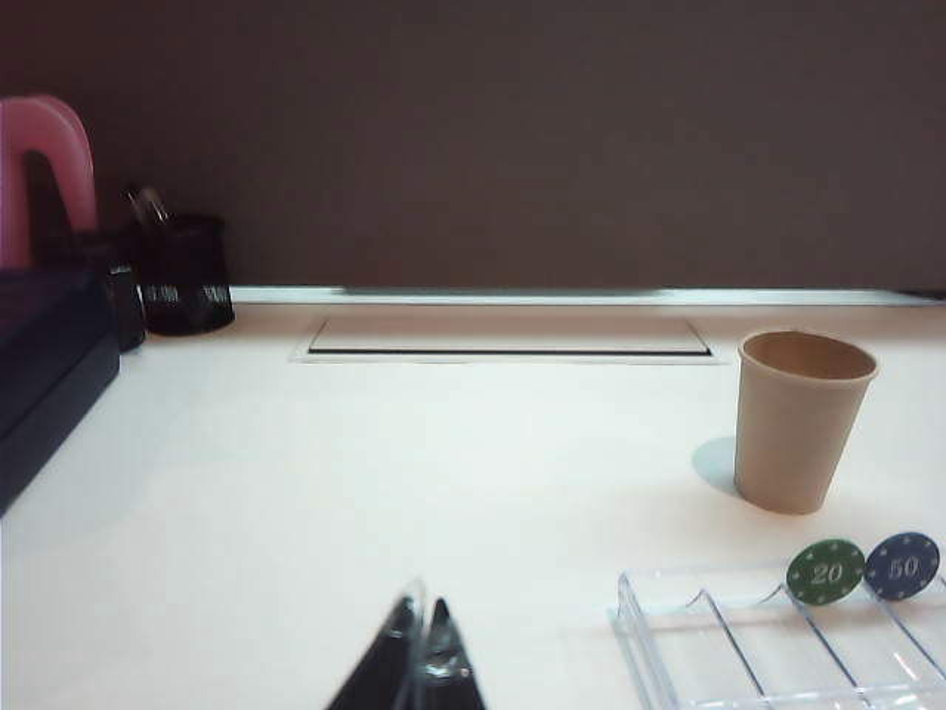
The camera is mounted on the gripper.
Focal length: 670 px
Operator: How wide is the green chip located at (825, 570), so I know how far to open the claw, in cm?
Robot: ~3.7 centimetres.
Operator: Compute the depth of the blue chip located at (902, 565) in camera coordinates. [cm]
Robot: ~32.1 centimetres.
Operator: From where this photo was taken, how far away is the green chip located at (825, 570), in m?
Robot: ~0.316 metres.
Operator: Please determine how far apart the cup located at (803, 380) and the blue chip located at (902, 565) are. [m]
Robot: ~0.098 metres.
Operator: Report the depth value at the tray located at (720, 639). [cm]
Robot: ~30.6 centimetres.
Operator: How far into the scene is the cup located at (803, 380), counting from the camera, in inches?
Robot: ~13.8 inches.
